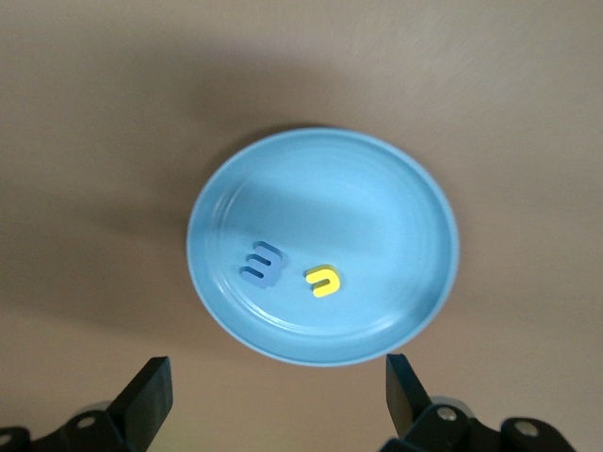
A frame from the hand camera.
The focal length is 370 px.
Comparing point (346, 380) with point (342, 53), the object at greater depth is point (346, 380).
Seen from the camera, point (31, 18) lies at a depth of 232 mm.
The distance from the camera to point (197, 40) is 232 mm.
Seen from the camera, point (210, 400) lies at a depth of 365 mm.
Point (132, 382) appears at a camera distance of 125 mm.
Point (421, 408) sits 113 mm from the camera.
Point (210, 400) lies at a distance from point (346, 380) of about 139 mm.
